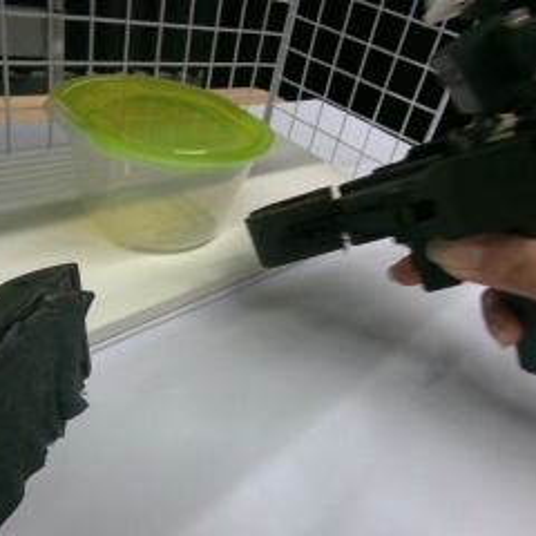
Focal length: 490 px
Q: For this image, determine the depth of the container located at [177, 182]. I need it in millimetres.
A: 219 millimetres
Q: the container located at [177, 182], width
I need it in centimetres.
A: 10 centimetres
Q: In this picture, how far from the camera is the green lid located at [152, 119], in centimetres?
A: 26 centimetres
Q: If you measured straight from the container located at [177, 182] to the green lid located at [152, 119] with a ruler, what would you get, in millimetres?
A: 59 millimetres
